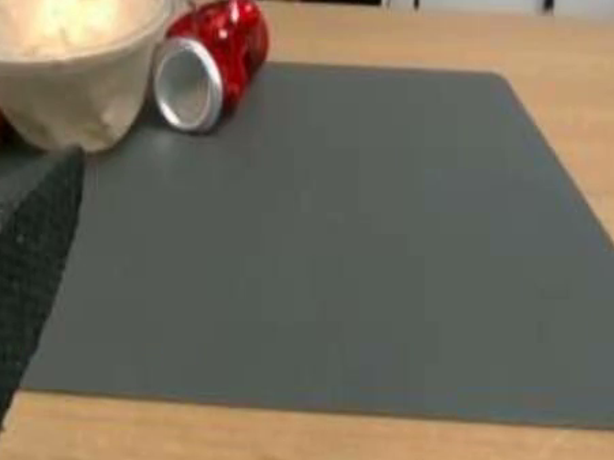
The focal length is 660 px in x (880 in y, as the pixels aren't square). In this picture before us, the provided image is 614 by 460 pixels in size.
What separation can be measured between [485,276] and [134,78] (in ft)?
0.777

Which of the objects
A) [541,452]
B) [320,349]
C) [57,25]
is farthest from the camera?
[57,25]

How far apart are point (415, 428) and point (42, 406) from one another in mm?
144

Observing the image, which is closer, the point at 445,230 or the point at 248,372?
the point at 248,372

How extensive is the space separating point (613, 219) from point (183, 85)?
0.949 ft

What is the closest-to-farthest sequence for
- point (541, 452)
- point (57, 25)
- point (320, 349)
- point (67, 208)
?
point (67, 208), point (541, 452), point (320, 349), point (57, 25)

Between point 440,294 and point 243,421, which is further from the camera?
point 440,294

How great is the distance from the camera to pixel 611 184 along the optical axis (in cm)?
42.9

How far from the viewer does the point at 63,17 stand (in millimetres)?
530

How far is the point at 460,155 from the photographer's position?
18.10 inches

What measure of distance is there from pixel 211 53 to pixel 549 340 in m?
0.303

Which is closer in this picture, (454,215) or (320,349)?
(320,349)

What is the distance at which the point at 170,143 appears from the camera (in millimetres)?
465

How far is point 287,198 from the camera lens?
15.93 inches

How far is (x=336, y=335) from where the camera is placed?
0.302 m

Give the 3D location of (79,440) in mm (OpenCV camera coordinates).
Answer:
(-84, 58, 250)

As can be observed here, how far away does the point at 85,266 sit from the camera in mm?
338

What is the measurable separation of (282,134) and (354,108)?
0.075 metres

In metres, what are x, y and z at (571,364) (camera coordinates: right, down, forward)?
(0.112, 0.042, 0.289)

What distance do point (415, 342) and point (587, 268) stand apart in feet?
0.371

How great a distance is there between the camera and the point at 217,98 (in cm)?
46.4

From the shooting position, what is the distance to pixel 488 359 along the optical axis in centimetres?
29.1

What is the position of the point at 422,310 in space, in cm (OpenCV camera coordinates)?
(5.4, 2.8, 31.7)
